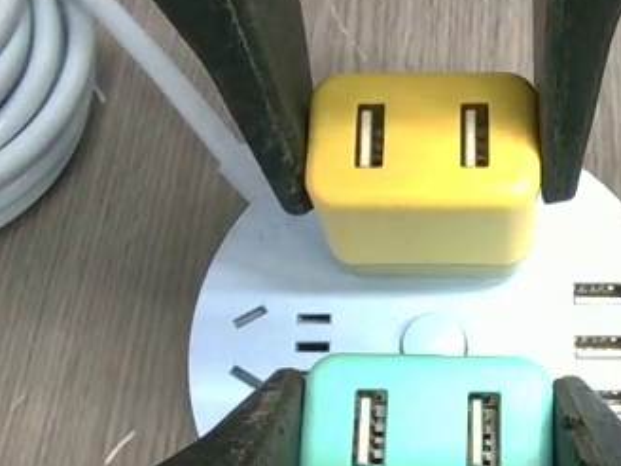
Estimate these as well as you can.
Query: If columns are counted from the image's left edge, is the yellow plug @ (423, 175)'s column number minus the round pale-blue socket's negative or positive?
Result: positive
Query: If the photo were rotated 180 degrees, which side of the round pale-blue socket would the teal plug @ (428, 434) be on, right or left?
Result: left
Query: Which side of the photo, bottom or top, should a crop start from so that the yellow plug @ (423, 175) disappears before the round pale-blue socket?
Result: top
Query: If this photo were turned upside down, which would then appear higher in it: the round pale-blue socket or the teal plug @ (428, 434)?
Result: the teal plug
